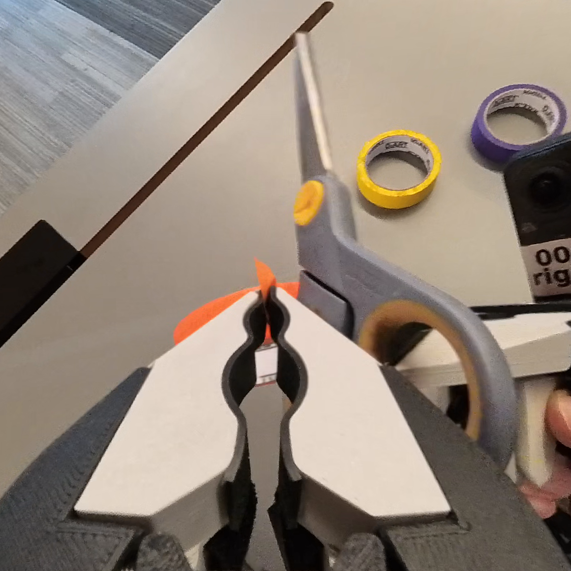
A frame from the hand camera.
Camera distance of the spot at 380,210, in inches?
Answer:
approx. 20.0 inches
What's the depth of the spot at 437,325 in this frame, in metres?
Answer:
approx. 0.104 metres
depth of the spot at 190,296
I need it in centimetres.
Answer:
approx. 50.2 centimetres
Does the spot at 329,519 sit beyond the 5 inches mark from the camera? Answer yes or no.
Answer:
no
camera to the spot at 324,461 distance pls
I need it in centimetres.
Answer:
approx. 7.0 centimetres
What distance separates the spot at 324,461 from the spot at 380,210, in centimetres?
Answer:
approx. 46.8 centimetres
